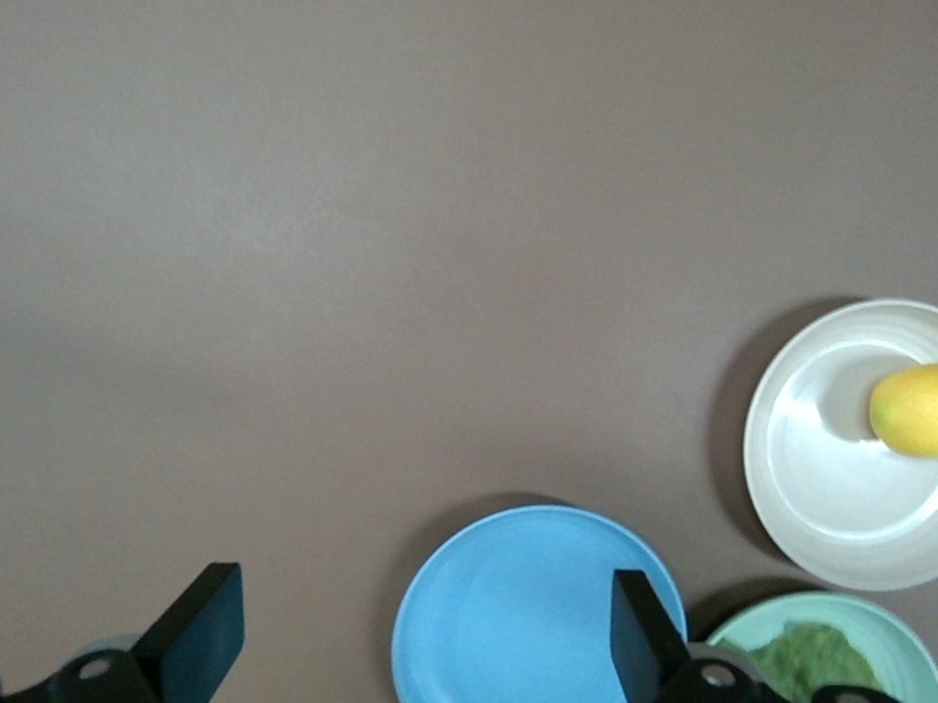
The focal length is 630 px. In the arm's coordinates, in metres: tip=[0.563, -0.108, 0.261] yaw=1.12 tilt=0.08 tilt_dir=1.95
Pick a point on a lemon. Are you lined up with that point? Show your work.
Lemon: at (924, 408)
Spot straight below the gripper: (431, 443)
Offset right in the image: about 0.309 m
Offset up in the image: about 0.023 m
Image right, in the arm's axes = (cos(yaw), sin(yaw)) = (cos(1.12), sin(1.12)) = (0.436, 0.900)
Image up, in the arm's axes = (-sin(yaw), cos(yaw)) = (-0.900, 0.436)
Move = offset right * image right + offset up * image up = 0.309 * (0.436, 0.900) + 0.023 * (-0.900, 0.436) = (0.114, 0.288) m
New position = tip + move = (0.563, -0.108) + (0.114, 0.288) = (0.677, 0.180) m
Distance to move = sqrt(0.114^2 + 0.288^2) = 0.310 m
Lined up (within 0.02 m)? 0.310 >= 0.02, so no
